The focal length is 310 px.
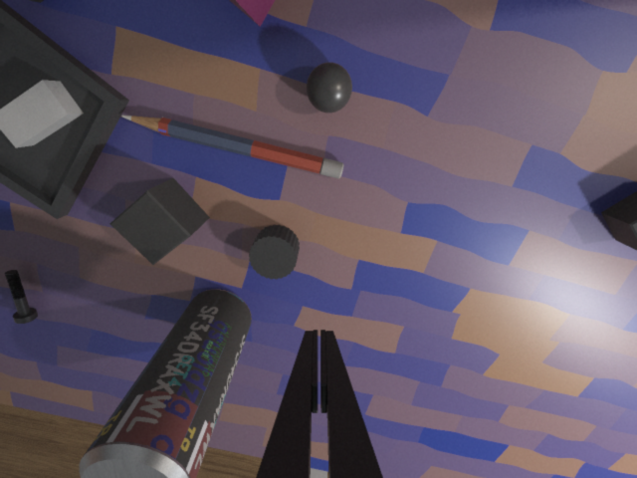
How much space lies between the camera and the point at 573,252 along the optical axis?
0.773 ft

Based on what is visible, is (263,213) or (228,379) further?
(263,213)

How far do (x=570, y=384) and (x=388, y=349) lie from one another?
173 mm

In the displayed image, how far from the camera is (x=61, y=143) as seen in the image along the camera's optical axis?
21.4 centimetres

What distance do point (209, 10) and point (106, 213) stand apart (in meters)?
0.158

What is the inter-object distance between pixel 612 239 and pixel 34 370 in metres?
0.512

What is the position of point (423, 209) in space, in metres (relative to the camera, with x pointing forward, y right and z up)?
(0.226, 0.076, 0.021)

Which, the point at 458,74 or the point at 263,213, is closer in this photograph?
the point at 458,74

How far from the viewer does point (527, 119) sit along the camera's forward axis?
200 millimetres

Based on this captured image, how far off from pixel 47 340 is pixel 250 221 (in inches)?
9.06

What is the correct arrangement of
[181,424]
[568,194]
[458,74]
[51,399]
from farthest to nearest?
[51,399] > [568,194] > [458,74] > [181,424]

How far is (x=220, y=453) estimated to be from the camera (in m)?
1.591

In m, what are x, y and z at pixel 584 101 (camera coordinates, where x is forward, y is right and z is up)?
(0.195, 0.165, 0.085)

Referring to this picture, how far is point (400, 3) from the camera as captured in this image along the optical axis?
179 mm

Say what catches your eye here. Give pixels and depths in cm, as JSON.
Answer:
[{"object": "block", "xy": [38, 114], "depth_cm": 19.4}, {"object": "tray", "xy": [71, 145], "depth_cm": 21.4}, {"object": "can", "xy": [174, 395], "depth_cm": 16.5}, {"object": "pencil", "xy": [241, 145], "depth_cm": 20.3}, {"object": "ball", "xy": [328, 87], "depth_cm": 17.3}, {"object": "cube", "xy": [160, 220], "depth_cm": 19.7}]

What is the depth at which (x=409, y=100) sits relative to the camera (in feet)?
0.650

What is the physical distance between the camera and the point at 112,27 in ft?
0.617

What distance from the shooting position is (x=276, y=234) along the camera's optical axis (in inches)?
8.57
